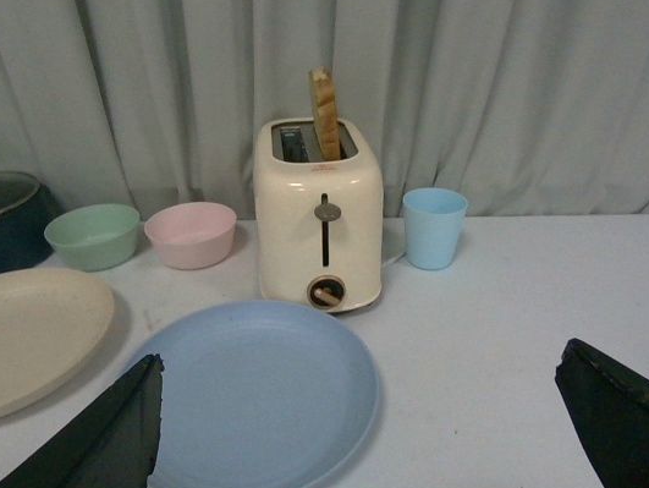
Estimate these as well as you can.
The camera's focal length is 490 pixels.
(1) From the camera's viewpoint, is pixel (127,290) closer in than the blue plate at (257,398)? Return a boolean.
Solution: False
(2) From the camera's viewpoint, is pixel (141,140) closer in than pixel (418,459)? Return a boolean.
Solution: False
(3) Is pixel (615,115) more than 15 in from where the picture was taken? Return a boolean.
Solution: True
